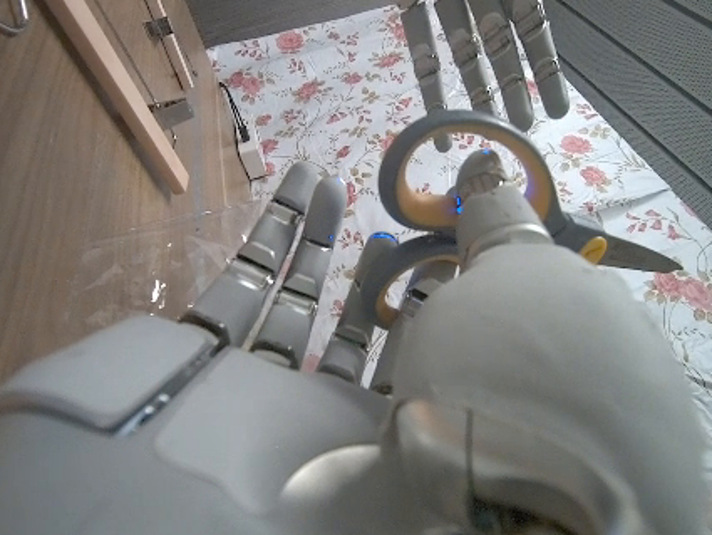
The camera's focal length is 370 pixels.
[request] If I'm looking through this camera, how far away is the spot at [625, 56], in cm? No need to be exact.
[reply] 159 cm.
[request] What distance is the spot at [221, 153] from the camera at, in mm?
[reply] 714 mm.
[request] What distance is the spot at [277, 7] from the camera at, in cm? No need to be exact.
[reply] 190 cm.
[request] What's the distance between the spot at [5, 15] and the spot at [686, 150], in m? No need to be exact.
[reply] 1.92 m.
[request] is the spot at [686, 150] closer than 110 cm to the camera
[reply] No.
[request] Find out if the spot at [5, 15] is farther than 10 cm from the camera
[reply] Yes.
